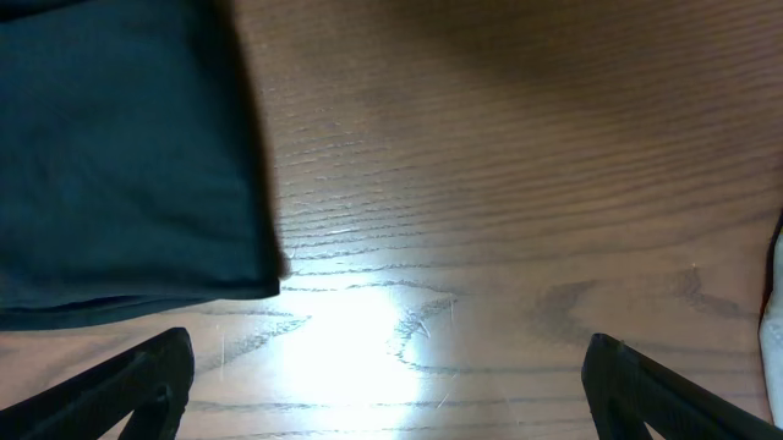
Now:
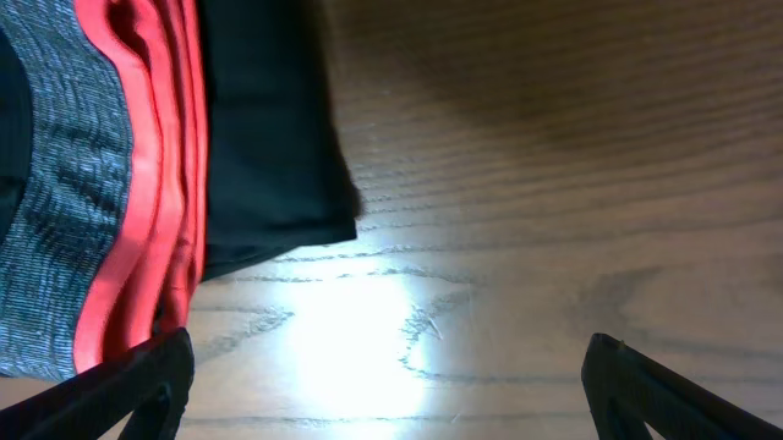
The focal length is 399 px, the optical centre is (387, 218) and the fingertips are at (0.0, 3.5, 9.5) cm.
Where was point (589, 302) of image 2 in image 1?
[543, 308]
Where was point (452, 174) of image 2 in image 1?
[437, 208]
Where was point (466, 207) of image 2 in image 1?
[448, 233]
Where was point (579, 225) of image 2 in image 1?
[533, 248]
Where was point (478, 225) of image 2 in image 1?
[457, 247]
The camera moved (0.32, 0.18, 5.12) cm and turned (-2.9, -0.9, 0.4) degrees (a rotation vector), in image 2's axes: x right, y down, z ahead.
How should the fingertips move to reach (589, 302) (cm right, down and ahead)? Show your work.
Match in image 1: (543, 308)
Lens distortion: small
With the camera's turn undone = (543, 308) rotated by (2.9, 0.9, -0.4) degrees = (549, 286)
Disparity in x = 549 - 589 = -40 px
Pixels from centre = 549 - 387 = 162 px
Depth = (focal length * move right - pixels from centre * move ahead) / disparity = (399 * 0.32 - 162 * 5.12) / (-40) = (127.68 - 829.44) / (-40) = -701.76 / (-40) = 17.5 cm
Right of the camera = (x - centre x) * depth / focal length = (589 - 387) * 17.5 / 399 = 8.9 cm
Down from the camera = (y - centre y) * depth / focal length = (302 - 218) * 17.5 / 399 = 3.7 cm
Offset = (right, down, depth) - fingertips = (8.9, 3.7, 17.5) - (0.0, 3.5, 9.5) = (8.9, 0.2, 8.0) cm
Between the fingers? no
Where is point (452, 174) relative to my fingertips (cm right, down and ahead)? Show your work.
Match in image 1: (437, 208)
Lens distortion: small, but the parallax is too slight for a reliable depth
Estimated depth: about 16.3 cm
Right of the camera = (x - centre x) * depth / focal length = (452 - 387) * 16.3 / 399 = 2.7 cm
Down from the camera = (y - centre y) * depth / focal length = (174 - 218) * 16.3 / 399 = -1.8 cm
Offset = (right, down, depth) - fingertips = (2.7, -1.8, 16.3) - (0.0, 3.5, 9.5) = (2.7, -5.3, 6.8) cm
Between the fingers? no
